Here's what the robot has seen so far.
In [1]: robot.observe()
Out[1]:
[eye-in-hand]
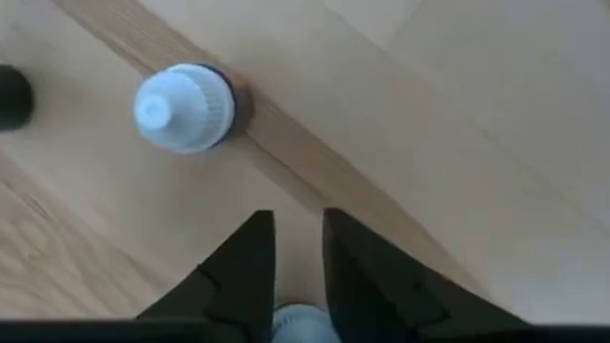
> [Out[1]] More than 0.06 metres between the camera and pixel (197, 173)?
yes
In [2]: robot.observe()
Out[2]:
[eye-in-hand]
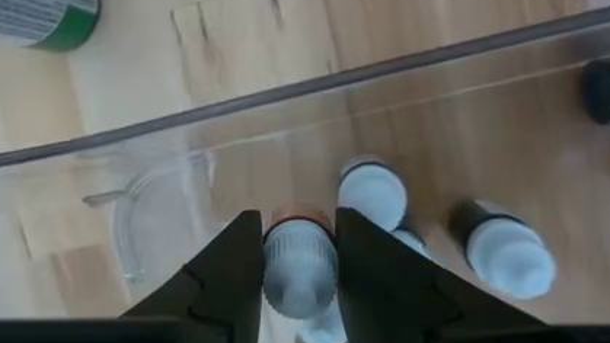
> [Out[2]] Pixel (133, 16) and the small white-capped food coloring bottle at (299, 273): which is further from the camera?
Pixel (133, 16) sits farther back.
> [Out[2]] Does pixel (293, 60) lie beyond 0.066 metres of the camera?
yes
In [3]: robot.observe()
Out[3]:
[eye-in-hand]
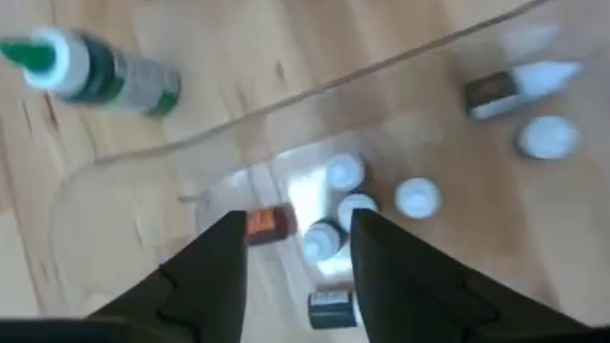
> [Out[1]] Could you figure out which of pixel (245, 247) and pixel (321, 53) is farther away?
Pixel (321, 53).
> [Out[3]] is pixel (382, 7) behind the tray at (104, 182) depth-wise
no
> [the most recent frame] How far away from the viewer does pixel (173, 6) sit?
About 0.285 metres from the camera.
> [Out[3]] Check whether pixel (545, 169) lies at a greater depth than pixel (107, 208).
no
